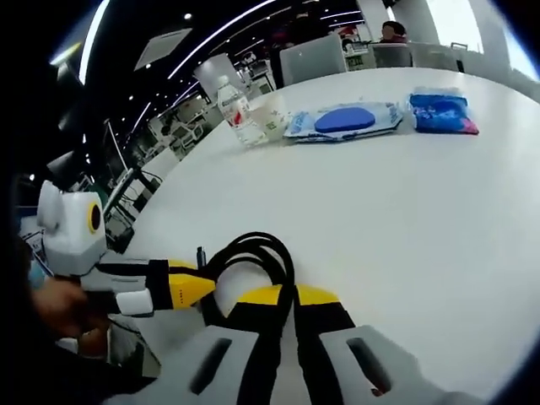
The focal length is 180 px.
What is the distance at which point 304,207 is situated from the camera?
0.683ft

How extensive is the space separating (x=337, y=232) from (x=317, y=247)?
2.5 cm

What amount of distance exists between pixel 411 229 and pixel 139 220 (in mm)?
707

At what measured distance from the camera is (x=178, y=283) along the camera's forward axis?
122 mm

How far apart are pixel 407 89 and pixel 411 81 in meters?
0.128

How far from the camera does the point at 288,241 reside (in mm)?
185

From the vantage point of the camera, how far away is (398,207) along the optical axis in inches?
6.11

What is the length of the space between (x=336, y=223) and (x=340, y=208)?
19 millimetres

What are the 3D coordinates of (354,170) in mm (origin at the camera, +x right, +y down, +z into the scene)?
(89, -46, 214)

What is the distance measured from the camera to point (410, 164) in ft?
0.592

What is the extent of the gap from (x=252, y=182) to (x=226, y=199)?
5.3 centimetres

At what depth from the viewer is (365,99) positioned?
0.365m

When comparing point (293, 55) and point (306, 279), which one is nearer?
point (306, 279)

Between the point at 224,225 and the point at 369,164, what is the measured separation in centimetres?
21.5

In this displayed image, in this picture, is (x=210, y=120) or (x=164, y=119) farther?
(x=164, y=119)

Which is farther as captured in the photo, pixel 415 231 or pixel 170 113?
pixel 170 113

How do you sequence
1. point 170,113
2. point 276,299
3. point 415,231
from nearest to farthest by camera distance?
point 276,299 < point 415,231 < point 170,113

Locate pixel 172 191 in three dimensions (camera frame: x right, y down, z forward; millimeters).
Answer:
(-336, -42, 454)

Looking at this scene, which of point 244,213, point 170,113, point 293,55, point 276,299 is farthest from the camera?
point 170,113

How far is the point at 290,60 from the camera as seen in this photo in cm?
87.9

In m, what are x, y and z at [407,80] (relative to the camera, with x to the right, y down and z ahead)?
(0.430, -0.443, 0.398)

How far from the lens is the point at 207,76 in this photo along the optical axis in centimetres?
406.7

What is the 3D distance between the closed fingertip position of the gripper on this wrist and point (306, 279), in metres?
0.025

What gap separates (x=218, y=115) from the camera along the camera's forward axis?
3.271 m

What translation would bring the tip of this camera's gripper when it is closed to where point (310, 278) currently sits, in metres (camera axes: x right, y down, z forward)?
(0.011, 0.009, 0.021)

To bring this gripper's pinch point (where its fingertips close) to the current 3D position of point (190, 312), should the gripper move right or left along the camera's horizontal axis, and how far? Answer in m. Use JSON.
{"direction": "left", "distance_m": 0.126}

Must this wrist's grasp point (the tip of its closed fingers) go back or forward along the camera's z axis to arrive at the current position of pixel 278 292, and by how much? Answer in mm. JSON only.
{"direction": "back", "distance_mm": 26}
